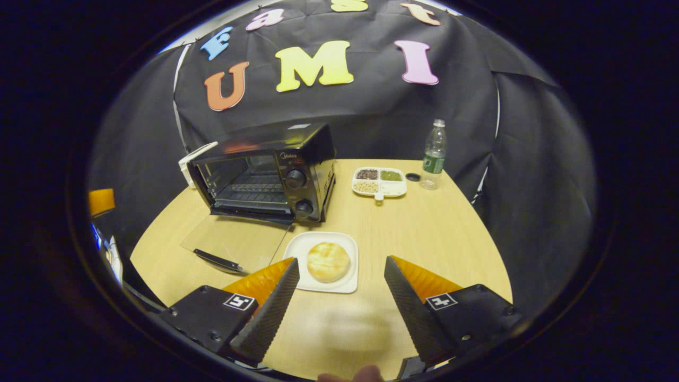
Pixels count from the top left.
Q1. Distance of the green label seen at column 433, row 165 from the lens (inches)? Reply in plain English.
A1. In this image, the depth of the green label seen at column 433, row 165 is roughly 15.7 in.

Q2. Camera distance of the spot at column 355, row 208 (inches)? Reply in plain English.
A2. Seen from the camera, the spot at column 355, row 208 lies at a depth of 16.5 in.

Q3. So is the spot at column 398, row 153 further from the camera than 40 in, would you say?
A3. no

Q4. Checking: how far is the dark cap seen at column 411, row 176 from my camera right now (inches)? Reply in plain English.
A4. The range from the camera to the dark cap seen at column 411, row 176 is 20.1 in.

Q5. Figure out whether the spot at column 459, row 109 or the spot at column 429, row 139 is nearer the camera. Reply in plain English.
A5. Of the spot at column 429, row 139 and the spot at column 459, row 109, the camera is closer to the spot at column 429, row 139.

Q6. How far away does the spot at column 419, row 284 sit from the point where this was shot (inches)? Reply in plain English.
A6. The spot at column 419, row 284 appears at a camera distance of 3.6 in.

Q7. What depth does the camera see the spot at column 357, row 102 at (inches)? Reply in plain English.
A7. From where the picture was taken, the spot at column 357, row 102 is about 24.6 in away.

